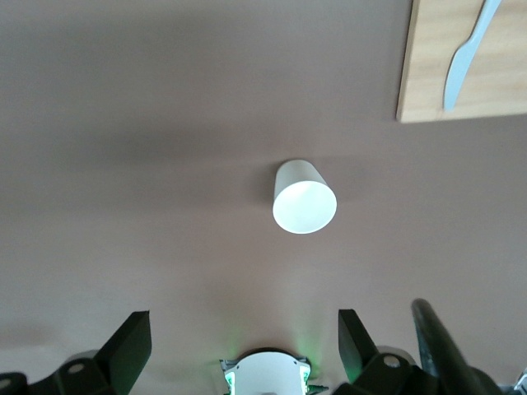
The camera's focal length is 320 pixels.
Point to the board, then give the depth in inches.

(494, 82), 15.0 inches

